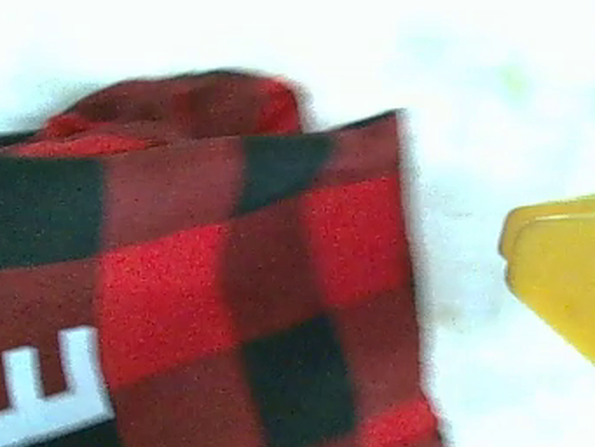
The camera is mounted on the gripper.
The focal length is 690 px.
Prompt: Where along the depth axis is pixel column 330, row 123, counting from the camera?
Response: 28.2 cm.

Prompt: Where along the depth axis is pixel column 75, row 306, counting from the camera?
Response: Maybe 17.3 cm.

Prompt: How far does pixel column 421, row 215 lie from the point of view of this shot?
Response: 31.6 cm.

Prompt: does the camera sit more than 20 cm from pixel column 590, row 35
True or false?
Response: true

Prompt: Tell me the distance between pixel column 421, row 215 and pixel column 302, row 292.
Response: It's about 11.5 cm.

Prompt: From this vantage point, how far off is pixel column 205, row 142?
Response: The camera is 19.2 cm from pixel column 205, row 142.

